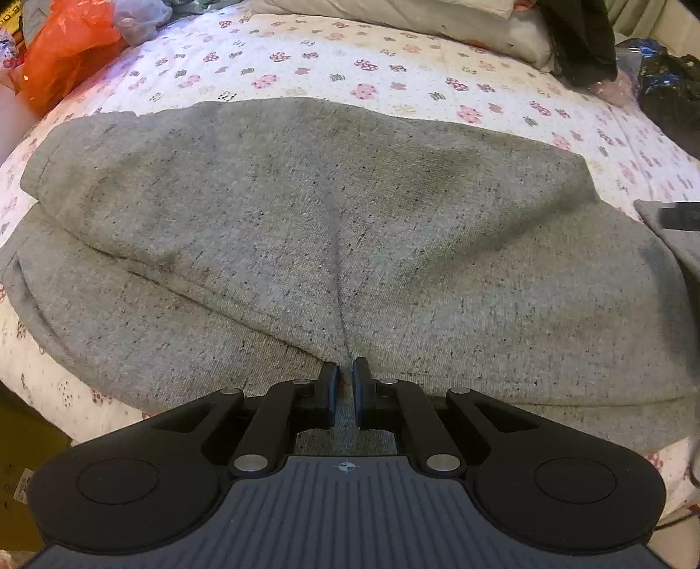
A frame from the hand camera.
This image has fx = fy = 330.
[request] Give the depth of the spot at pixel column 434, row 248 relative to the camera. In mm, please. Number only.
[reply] 165
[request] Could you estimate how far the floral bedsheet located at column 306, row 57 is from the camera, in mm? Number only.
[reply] 327
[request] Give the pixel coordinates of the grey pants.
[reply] column 306, row 228
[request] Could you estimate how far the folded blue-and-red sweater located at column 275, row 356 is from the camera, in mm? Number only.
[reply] folded blue-and-red sweater not visible
